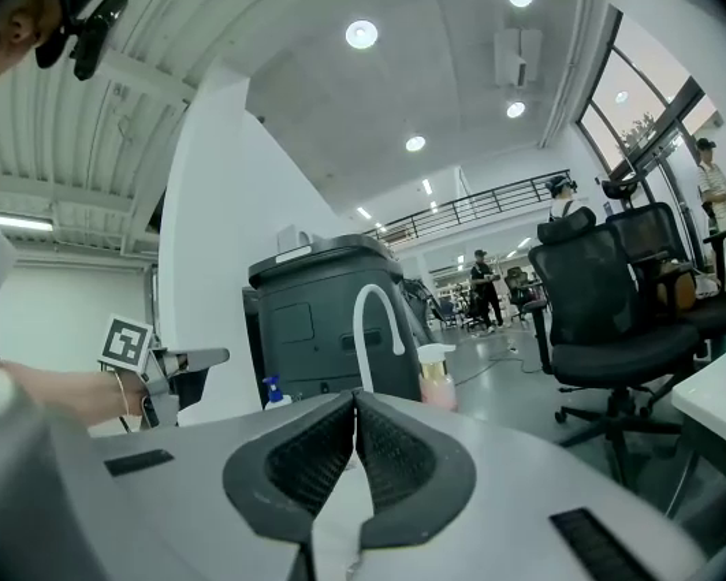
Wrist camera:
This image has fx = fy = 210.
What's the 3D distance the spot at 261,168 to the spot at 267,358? 2.35 meters
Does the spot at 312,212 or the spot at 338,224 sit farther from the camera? The spot at 338,224
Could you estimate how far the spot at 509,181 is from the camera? 4.83 meters
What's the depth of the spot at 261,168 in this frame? 2.08 meters
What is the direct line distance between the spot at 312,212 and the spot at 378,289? 2.85 meters
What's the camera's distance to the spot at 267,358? 0.70 meters
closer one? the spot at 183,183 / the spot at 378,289 The spot at 378,289
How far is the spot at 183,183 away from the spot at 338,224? 3.30 meters
